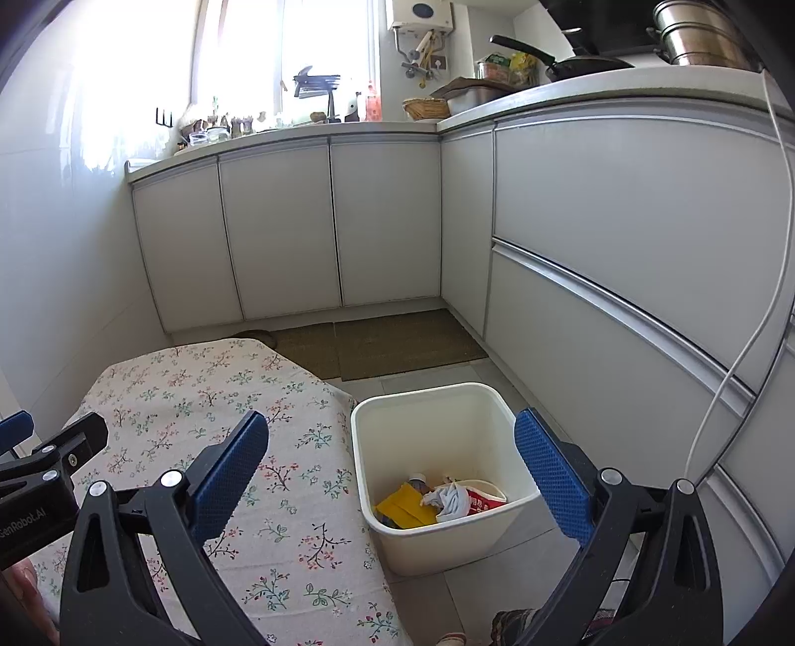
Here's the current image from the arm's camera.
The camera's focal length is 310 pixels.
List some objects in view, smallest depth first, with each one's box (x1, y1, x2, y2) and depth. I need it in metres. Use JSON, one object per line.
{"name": "floral tablecloth", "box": [32, 339, 411, 646], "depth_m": 0.234}
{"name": "crumpled white plastic bag", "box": [421, 483, 471, 522], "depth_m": 0.403}
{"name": "yellow packaging", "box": [376, 483, 436, 529], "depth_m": 0.443}
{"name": "white plastic trash bin", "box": [352, 383, 540, 575], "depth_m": 0.487}
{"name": "stainless steel pot", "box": [444, 86, 510, 115], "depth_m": 0.753}
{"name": "wicker basket", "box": [402, 97, 451, 121], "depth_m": 0.950}
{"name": "brown floor mat", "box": [335, 310, 487, 381], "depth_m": 1.067}
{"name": "brown floor mat", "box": [272, 323, 340, 380], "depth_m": 1.081}

